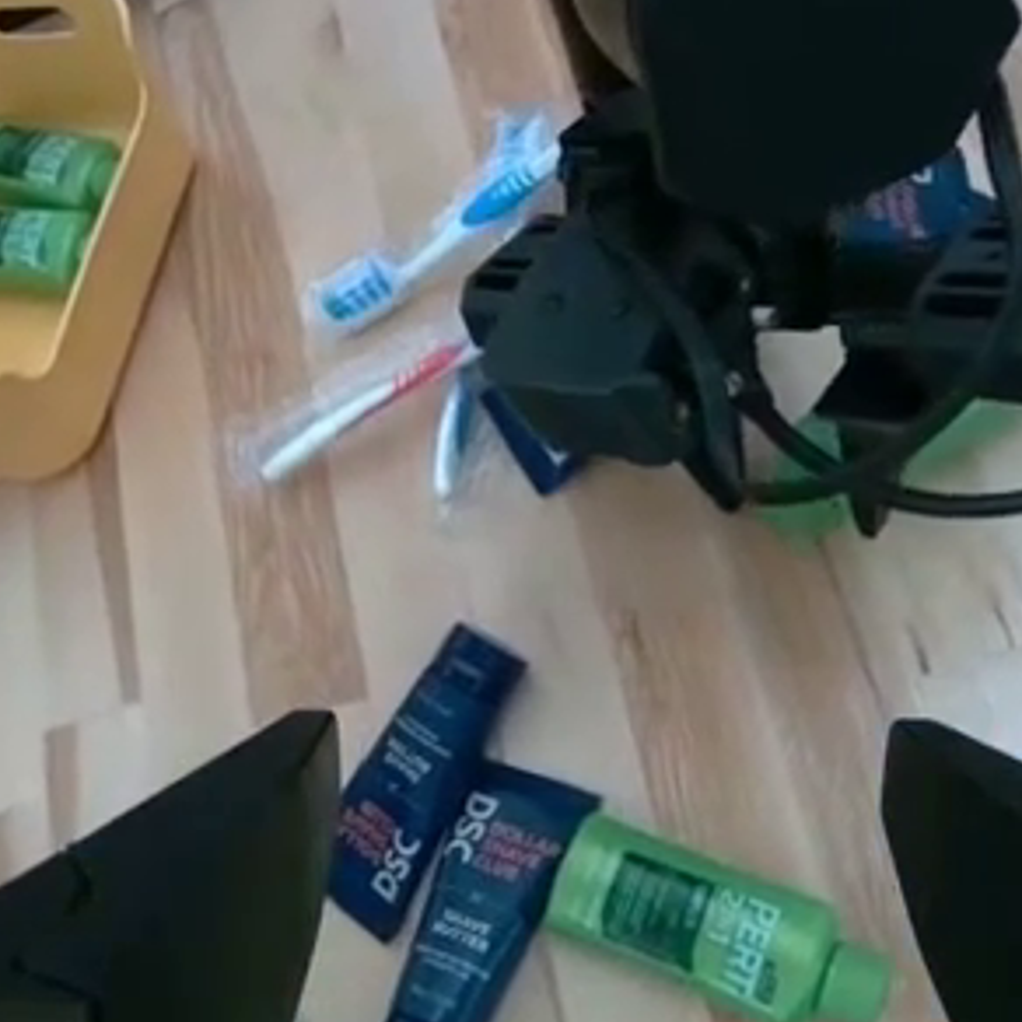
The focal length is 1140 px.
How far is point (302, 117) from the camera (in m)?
0.505
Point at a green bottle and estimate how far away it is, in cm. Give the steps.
Pixel: (740, 936)
Edge pixels: (560, 869), (888, 1000)
Apparent size = sqrt((888 - 560)^2 + (1000 - 869)^2) = 353 px
Real size: about 9.7 cm
Depth = focal length * real size / apparent size = 1140 * 9.7 / 353 = 31.3 cm
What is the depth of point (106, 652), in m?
0.442
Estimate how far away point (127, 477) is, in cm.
46.6
